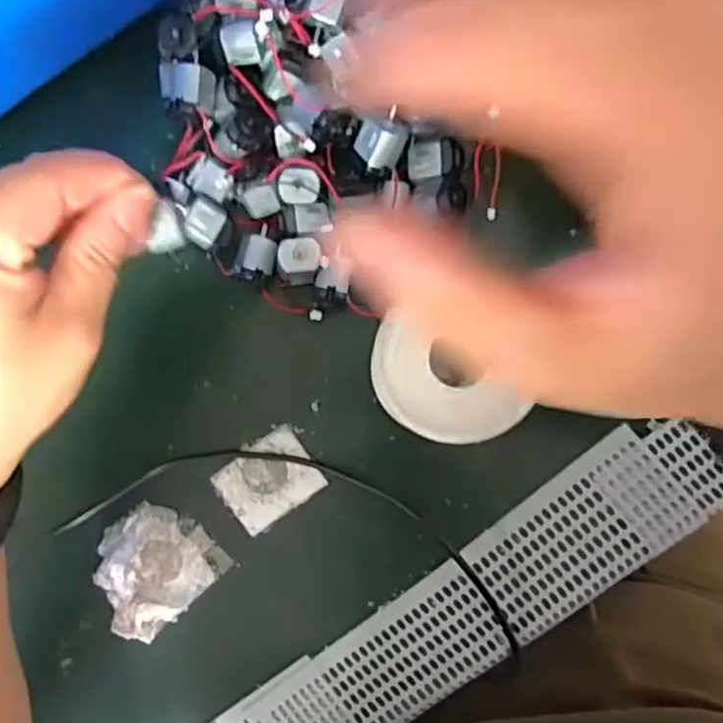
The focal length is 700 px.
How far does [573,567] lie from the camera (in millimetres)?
327

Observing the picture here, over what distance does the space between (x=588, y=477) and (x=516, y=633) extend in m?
0.08

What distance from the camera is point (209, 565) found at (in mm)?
328

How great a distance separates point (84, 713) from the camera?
0.34 metres

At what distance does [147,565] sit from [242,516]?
53mm

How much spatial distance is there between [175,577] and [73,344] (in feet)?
0.53

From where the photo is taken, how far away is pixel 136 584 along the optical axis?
325 millimetres

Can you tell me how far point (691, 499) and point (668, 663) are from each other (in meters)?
0.11

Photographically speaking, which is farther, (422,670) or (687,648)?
(687,648)

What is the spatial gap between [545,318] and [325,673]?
0.25 m

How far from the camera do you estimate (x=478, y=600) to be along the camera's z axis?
32.7 cm

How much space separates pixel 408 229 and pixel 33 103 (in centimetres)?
27.8

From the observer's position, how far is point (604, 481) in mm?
330

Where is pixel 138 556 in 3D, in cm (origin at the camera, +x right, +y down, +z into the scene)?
(-11.1, 9.7, 32.5)

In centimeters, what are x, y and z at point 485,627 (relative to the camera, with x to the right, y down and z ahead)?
(5.6, 12.5, 32.5)

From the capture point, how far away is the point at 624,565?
0.33 metres

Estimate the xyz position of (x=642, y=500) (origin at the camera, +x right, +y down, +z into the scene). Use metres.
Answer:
(0.123, 0.064, 0.327)

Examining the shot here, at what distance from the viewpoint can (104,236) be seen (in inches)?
8.42

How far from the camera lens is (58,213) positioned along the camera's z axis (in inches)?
7.90

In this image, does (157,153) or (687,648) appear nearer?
(157,153)

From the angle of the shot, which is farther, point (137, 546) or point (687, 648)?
point (687, 648)
